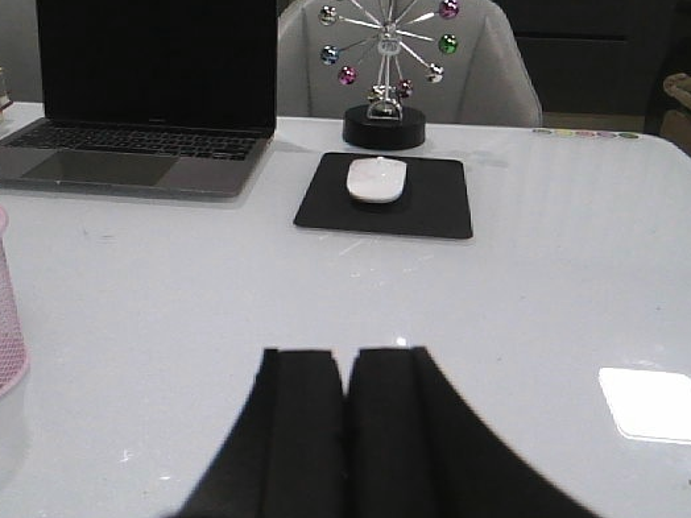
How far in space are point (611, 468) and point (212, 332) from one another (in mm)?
252

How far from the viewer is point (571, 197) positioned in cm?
67.2

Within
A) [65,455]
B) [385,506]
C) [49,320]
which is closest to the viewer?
[385,506]

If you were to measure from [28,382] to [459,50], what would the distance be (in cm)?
77.4

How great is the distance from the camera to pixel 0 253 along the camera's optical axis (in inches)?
14.17

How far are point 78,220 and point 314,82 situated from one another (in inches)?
21.15

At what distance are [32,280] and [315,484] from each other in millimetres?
470

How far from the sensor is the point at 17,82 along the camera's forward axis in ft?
3.841

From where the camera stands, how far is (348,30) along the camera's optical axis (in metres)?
0.992

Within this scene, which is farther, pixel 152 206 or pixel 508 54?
pixel 508 54

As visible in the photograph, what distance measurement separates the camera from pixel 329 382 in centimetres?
10.6

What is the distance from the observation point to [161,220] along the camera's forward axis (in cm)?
58.7

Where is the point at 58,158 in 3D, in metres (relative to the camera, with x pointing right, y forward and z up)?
(-0.307, 0.690, 0.107)

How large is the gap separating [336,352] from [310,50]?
2.276ft

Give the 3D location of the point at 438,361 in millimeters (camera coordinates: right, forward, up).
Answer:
(60, 423, -66)

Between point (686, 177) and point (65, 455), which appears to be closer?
point (65, 455)

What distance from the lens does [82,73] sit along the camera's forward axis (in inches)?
31.36

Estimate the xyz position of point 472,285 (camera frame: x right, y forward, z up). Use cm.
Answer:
(9.9, 50.7, -2.0)

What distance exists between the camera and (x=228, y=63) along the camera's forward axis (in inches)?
30.64

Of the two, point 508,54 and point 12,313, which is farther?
point 508,54

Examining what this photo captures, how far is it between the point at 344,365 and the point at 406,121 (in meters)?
0.443

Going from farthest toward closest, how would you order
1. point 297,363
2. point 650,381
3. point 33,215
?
point 33,215, point 650,381, point 297,363

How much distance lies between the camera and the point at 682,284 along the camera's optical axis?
52.2cm
